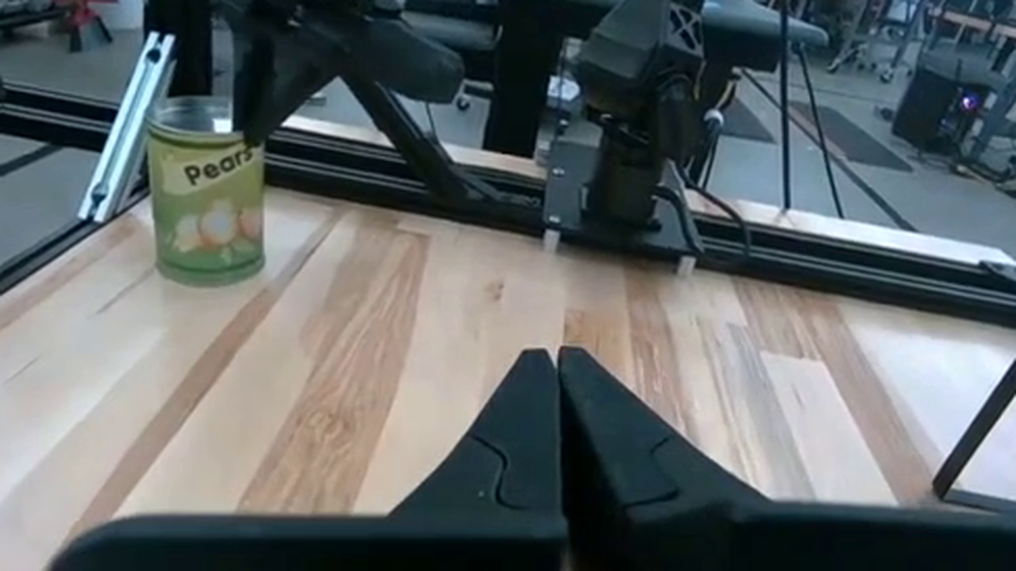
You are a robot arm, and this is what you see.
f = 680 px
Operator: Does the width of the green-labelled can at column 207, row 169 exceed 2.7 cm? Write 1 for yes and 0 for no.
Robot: 1
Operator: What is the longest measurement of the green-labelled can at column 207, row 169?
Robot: About 12 cm, I think.
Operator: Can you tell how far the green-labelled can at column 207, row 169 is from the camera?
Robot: It's about 39 cm away.
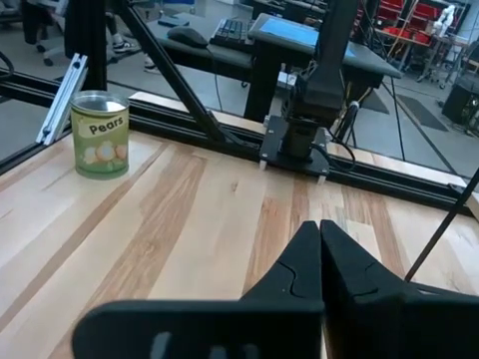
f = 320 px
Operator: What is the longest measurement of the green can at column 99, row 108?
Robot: About 12 cm, I think.
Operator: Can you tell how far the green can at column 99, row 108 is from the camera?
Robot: It's about 40 cm away.
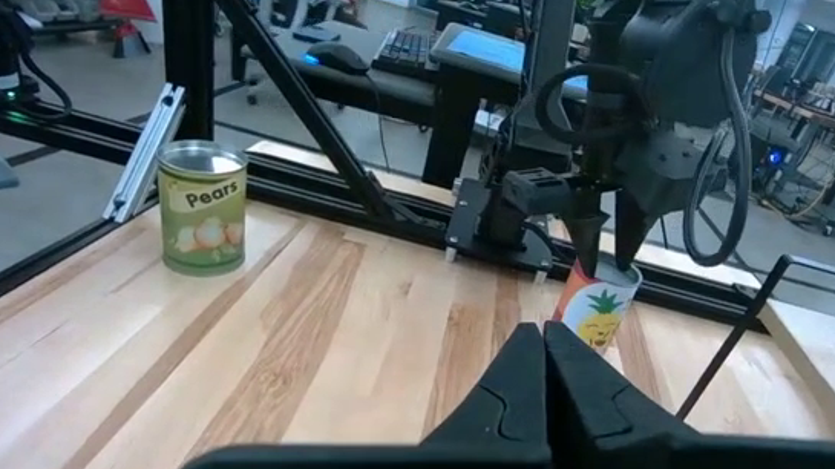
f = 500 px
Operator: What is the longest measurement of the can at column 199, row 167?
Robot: About 12 cm, I think.
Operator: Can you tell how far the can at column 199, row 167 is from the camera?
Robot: It's about 40 cm away.
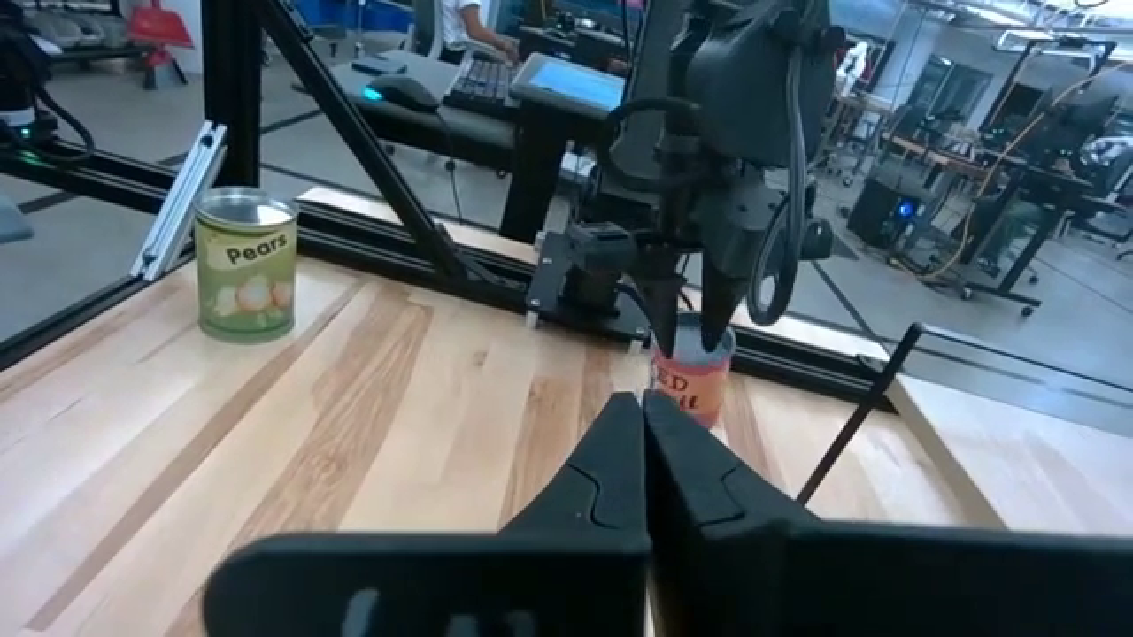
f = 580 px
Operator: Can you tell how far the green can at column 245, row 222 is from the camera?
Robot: It's about 40 cm away.
